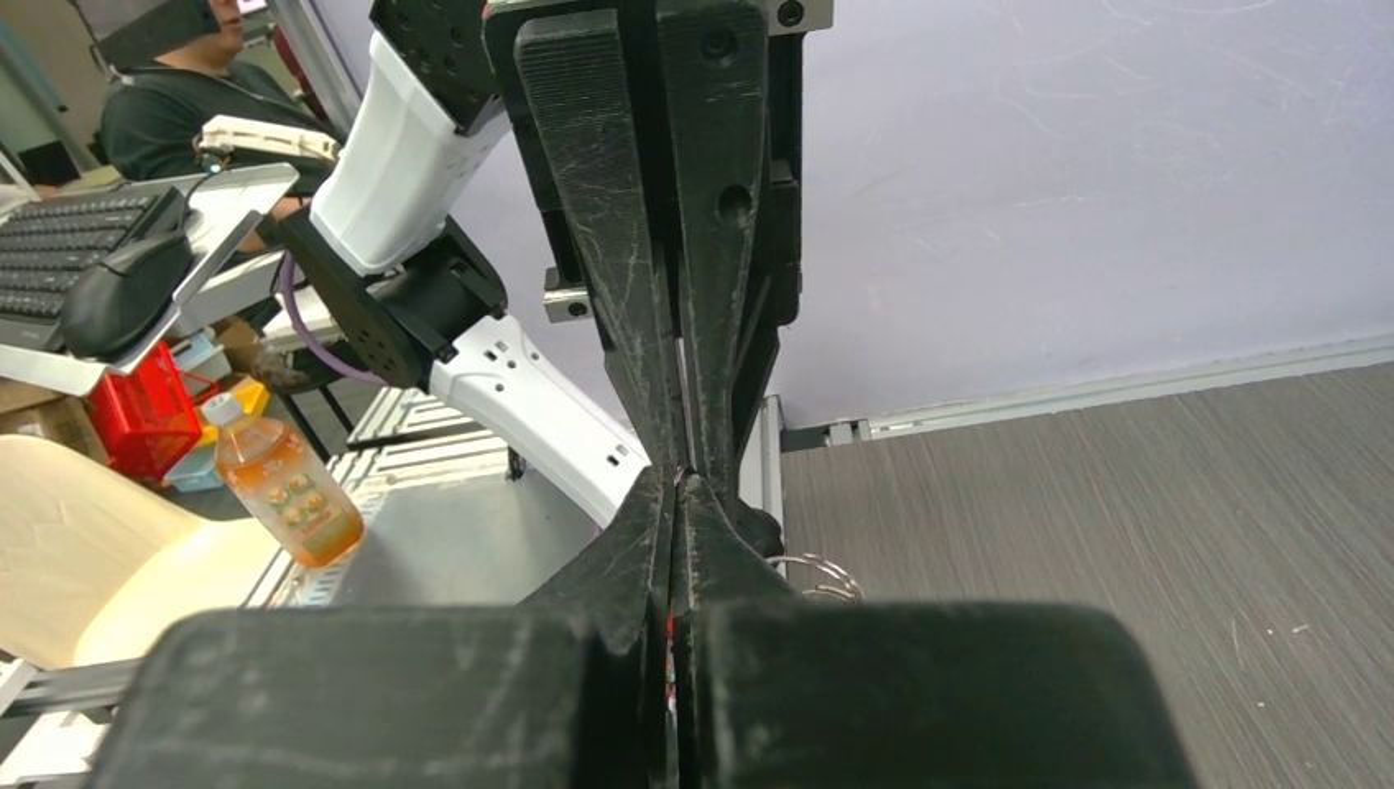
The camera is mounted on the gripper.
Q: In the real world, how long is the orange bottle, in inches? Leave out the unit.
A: 8.0
